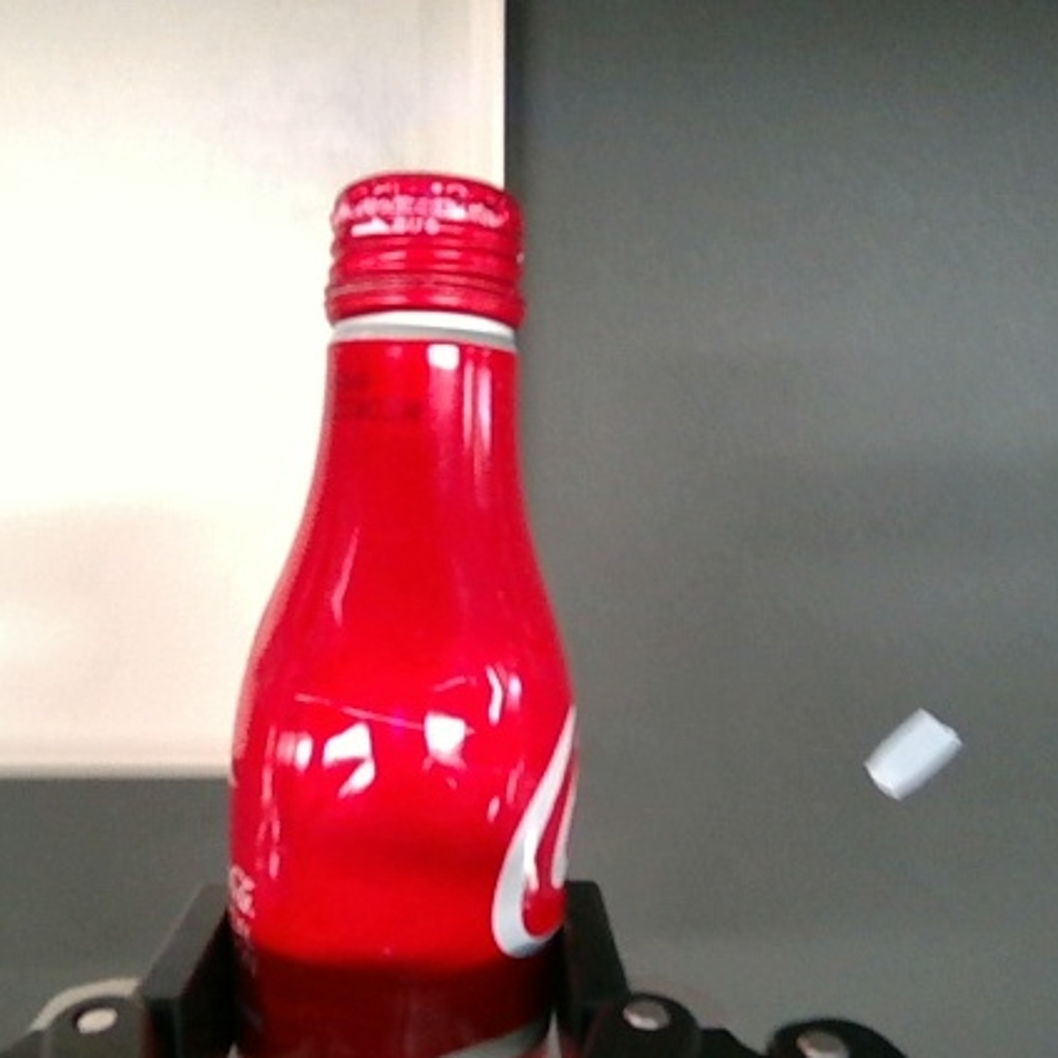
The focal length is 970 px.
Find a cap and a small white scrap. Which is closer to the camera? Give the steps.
Cap: pixel (422, 230), depth ~ 12.2 cm
Small white scrap: pixel (914, 752), depth ~ 33.0 cm
Depths: 12.2 < 33.0
Answer: cap
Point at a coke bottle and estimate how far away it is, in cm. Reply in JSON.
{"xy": [402, 752], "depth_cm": 11.6}
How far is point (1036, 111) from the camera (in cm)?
27.9
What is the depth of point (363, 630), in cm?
11.9
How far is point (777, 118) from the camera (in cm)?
28.1
